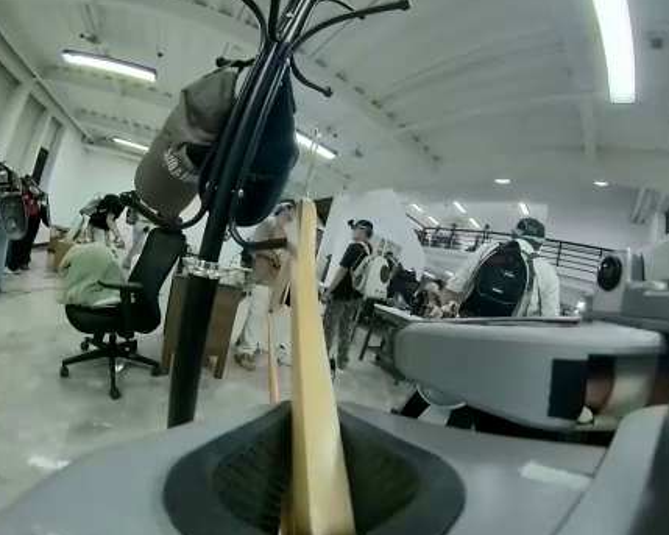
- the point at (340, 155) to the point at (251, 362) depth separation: 188 centimeters
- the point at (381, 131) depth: 264 centimeters
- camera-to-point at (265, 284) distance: 215 centimeters
